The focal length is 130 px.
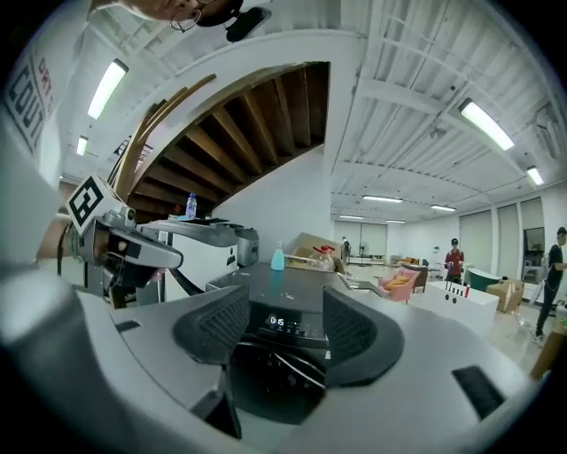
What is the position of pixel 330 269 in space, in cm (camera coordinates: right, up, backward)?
(40.5, -40.1, -111.3)

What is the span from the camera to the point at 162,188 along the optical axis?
1275 mm

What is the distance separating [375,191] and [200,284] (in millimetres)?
4333

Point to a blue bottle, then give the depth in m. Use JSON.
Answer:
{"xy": [276, 258], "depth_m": 0.826}

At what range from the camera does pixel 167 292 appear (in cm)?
58.5

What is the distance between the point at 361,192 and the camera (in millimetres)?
3709

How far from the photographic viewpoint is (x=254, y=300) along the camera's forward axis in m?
0.399

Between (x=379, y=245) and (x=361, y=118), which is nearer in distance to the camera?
(x=361, y=118)

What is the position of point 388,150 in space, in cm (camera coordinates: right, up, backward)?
(175.3, 122.7, -175.1)

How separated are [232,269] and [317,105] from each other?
6.135 ft

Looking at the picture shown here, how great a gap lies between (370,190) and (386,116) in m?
2.572

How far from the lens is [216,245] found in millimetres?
733

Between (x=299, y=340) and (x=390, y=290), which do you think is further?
(x=390, y=290)

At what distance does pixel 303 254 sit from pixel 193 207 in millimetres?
1257

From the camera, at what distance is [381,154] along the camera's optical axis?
75.63 inches

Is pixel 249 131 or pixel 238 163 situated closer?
pixel 249 131

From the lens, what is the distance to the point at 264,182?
1956 millimetres

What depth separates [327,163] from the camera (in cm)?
210.4
